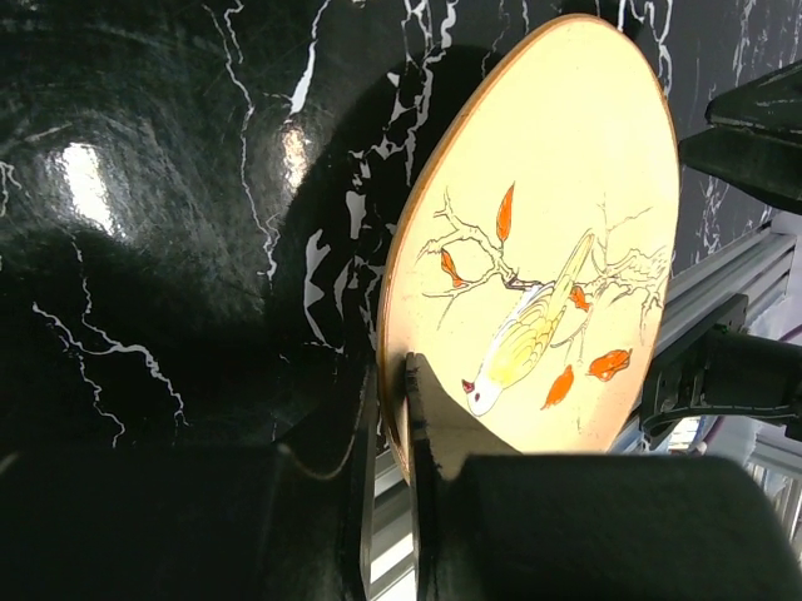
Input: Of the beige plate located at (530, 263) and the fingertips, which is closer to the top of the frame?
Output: the beige plate located at (530, 263)
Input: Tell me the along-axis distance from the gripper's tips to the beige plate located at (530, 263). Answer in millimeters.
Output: approx. 61 mm
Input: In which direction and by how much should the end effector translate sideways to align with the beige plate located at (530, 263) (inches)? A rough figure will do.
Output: right by 2 in
